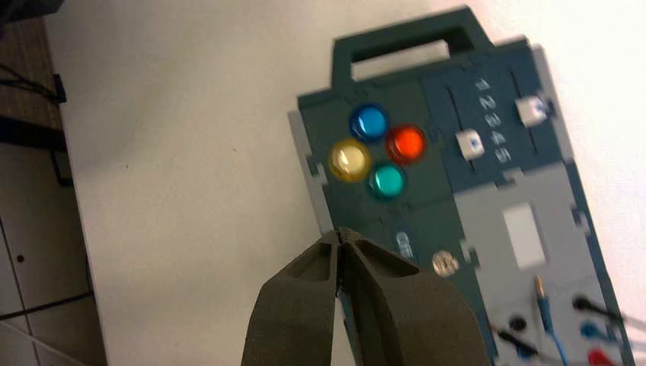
depth of the point at column 243, row 166 (mm) = 338
the point at column 620, row 209 distance to camera (mm) = 357
closer to viewer the point at column 206, row 310 vs the point at column 420, row 190 = point at column 420, row 190
